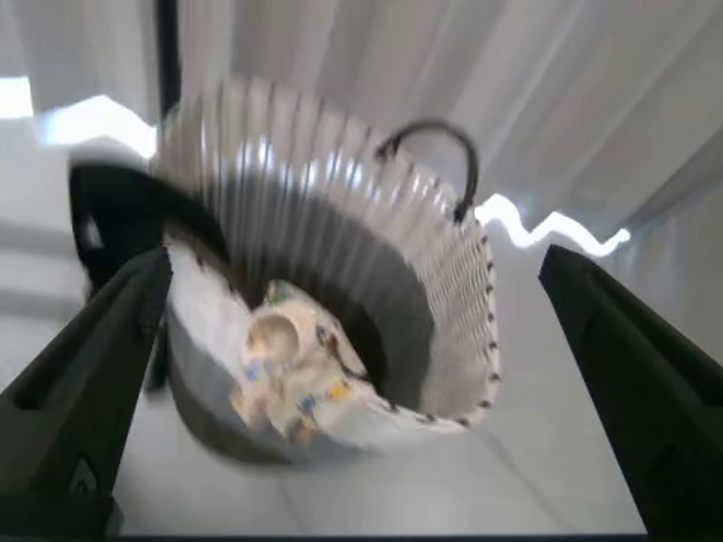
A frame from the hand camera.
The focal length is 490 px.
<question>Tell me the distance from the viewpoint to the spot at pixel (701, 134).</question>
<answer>1204 millimetres</answer>
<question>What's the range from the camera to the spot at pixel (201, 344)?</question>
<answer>531 millimetres</answer>
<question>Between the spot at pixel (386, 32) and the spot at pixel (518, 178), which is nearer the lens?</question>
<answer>the spot at pixel (386, 32)</answer>
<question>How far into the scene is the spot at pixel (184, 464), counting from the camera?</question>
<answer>756 millimetres</answer>
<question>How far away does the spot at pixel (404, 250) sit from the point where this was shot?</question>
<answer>724 millimetres</answer>
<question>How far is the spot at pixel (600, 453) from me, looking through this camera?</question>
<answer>1039 millimetres</answer>
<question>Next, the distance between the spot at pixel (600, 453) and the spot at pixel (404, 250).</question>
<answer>666 millimetres</answer>
